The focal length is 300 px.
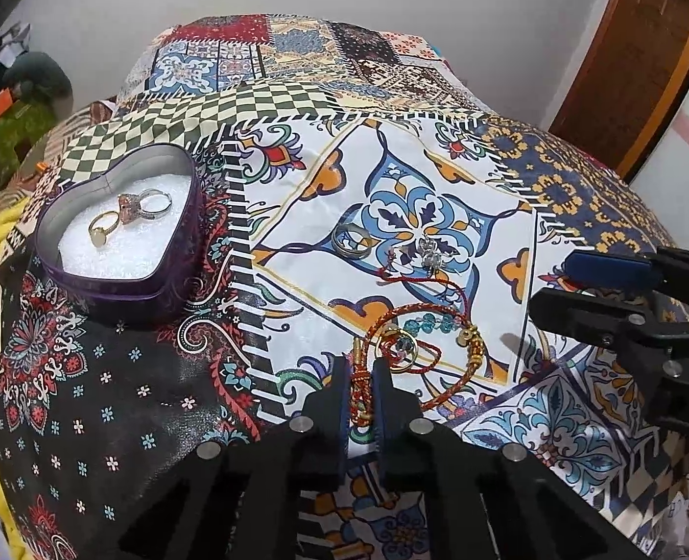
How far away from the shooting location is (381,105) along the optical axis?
0.224 m

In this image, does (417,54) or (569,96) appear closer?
(417,54)

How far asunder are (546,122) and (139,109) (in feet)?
8.095

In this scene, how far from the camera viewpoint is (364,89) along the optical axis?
0.283 m

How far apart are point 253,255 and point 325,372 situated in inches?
2.65

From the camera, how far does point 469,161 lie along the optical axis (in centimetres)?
20.3

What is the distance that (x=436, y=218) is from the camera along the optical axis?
0.578ft

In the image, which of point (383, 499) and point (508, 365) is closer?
point (383, 499)

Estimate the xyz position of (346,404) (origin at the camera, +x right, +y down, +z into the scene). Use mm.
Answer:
(0, 40, 90)

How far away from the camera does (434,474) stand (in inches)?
2.26

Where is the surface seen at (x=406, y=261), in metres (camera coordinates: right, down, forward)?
(0.033, -0.010, 0.158)

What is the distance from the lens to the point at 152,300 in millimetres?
103

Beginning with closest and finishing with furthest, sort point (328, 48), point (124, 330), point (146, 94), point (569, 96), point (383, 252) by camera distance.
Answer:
point (124, 330)
point (383, 252)
point (146, 94)
point (328, 48)
point (569, 96)

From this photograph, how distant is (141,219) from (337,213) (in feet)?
0.348

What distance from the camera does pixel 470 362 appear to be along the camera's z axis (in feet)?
0.410

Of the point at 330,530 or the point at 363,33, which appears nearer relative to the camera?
the point at 330,530

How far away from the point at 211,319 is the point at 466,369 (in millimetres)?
117

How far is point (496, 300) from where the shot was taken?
14.5cm

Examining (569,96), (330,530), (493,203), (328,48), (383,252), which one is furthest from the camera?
(569,96)

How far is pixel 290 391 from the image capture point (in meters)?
0.112

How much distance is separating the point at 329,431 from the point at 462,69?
1.908 metres

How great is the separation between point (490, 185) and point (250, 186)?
0.166 meters

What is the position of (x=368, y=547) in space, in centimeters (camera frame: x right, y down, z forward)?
(0.7, 9.1, 7.2)
